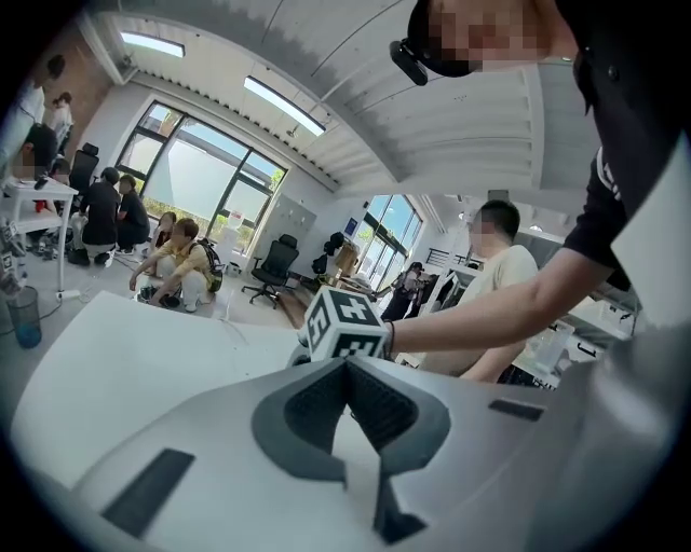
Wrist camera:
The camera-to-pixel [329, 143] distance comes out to 2.36 m.
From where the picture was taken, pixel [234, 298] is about 2.07 m away.
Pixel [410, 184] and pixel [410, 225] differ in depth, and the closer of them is pixel [410, 184].
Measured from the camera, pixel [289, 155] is 2.79 m away.
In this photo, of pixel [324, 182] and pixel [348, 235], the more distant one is pixel [348, 235].
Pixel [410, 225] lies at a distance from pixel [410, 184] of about 3.32 m.
